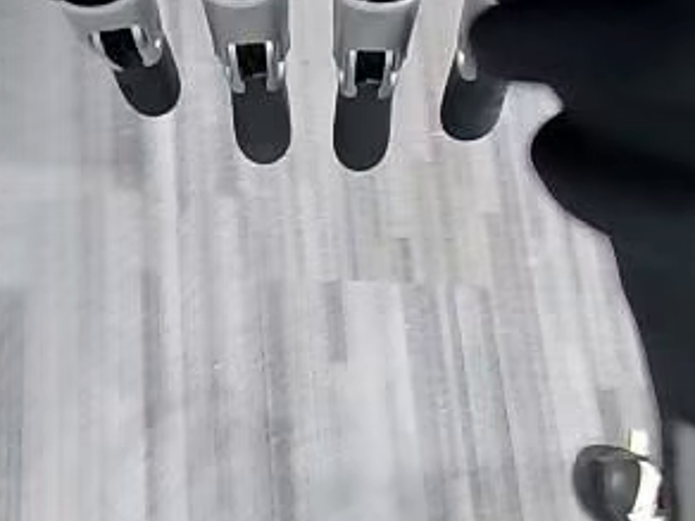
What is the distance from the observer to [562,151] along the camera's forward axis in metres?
0.076

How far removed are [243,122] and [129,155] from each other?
54.2cm

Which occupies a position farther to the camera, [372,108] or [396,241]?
[396,241]

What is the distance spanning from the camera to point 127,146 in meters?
0.693

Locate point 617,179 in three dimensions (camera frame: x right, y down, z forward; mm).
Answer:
(25, -8, 69)

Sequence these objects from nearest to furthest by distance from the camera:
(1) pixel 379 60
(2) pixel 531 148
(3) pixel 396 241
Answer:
(2) pixel 531 148
(1) pixel 379 60
(3) pixel 396 241

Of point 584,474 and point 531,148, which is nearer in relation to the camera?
point 531,148

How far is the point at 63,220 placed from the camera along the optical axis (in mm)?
644

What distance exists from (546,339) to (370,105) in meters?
0.782

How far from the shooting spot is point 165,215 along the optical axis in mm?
695

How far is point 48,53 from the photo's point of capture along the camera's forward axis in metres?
0.679

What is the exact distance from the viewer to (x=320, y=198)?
0.791 metres

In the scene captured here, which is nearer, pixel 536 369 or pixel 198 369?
pixel 198 369

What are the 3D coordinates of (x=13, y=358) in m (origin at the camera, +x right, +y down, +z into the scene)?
(-0.272, 0.079, 0.598)

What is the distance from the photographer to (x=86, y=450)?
61.0 cm

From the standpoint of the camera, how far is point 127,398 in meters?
0.635

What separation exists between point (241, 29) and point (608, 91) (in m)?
0.107

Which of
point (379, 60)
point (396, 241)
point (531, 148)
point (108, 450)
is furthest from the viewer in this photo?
point (396, 241)

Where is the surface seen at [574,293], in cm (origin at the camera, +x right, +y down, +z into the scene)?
(28.6, 4.2, 94.9)

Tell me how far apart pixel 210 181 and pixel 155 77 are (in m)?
0.580

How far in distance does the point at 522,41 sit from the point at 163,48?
0.333ft

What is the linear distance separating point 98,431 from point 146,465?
50 mm

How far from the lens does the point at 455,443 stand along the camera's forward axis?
794 millimetres
